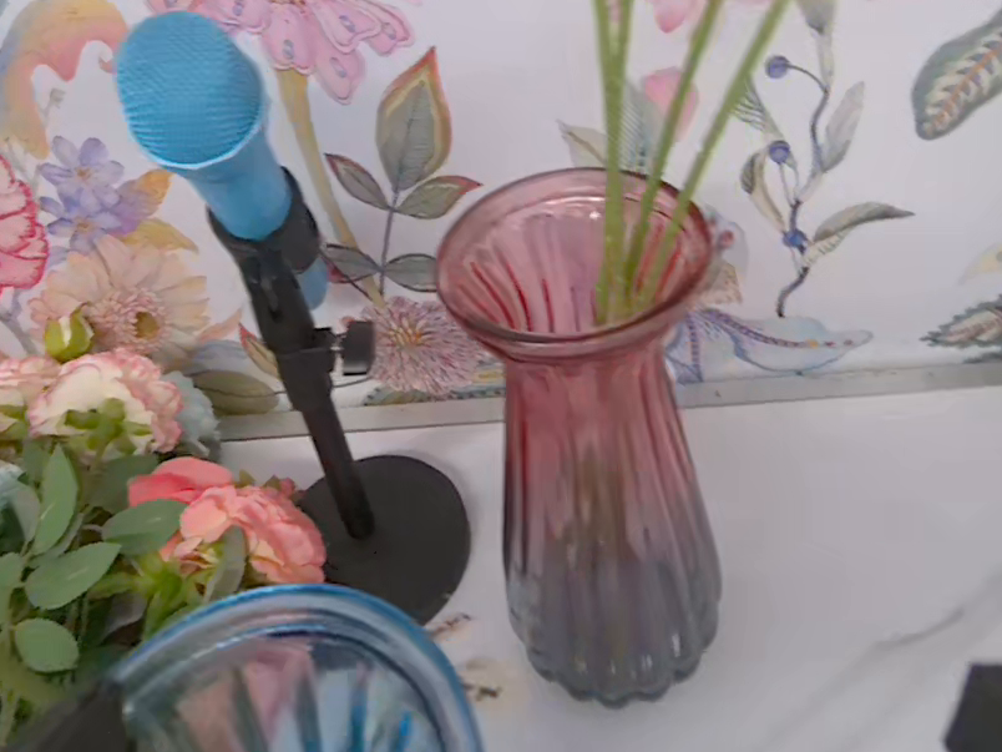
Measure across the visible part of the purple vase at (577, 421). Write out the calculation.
Physical size: about 22.4 cm
Edge pixels: (574, 170), (582, 696)
Size in pixels = sqrt((582 - 574)^2 + (696 - 170)^2) = 526 px
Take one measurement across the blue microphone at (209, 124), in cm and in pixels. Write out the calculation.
Physical size: about 4.4 cm
Edge pixels: (167, 168), (259, 75)
Size in pixels = sqrt((259 - 167)^2 + (168 - 75)^2) = 131 px
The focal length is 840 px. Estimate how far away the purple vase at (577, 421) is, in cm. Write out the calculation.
Depth = focal length * physical size / size in pixels = 840 * 22.4 / 526 = 35.8 cm
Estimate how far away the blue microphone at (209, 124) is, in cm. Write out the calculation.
Depth = focal length * physical size / size in pixels = 840 * 4.4 / 131 = 28.2 cm
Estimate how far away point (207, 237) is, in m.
0.511
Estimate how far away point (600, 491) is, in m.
0.322
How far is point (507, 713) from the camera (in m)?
0.389
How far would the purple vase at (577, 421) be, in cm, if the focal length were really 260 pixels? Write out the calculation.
Depth = focal length * physical size / size in pixels = 260 * 22.4 / 526 = 11.1 cm
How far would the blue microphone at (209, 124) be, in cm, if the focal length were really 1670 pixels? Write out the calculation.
Depth = focal length * physical size / size in pixels = 1670 * 4.4 / 131 = 56.1 cm
